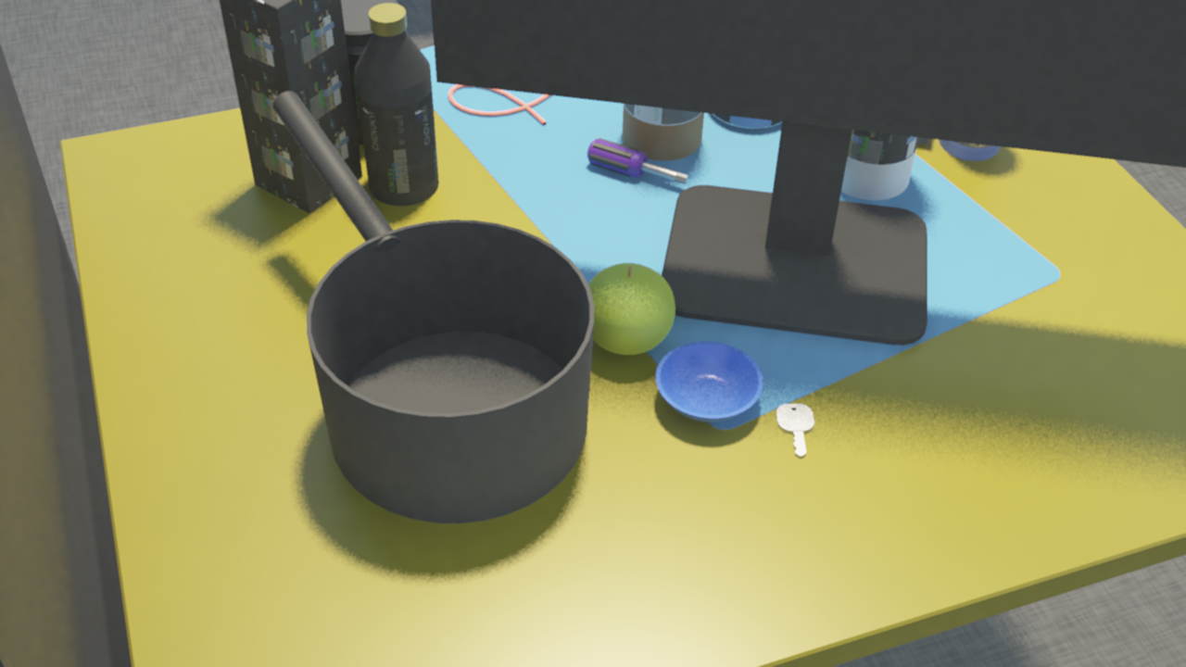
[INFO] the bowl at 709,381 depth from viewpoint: 1.070 metres.
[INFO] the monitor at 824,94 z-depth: 1.050 metres.
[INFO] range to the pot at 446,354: 1.087 metres.
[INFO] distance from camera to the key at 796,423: 1.042 metres.
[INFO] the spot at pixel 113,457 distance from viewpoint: 1.010 metres.
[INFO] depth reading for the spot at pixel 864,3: 0.992 metres.
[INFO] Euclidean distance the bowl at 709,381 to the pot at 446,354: 0.208 metres.
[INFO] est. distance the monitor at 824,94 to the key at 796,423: 0.252 metres.
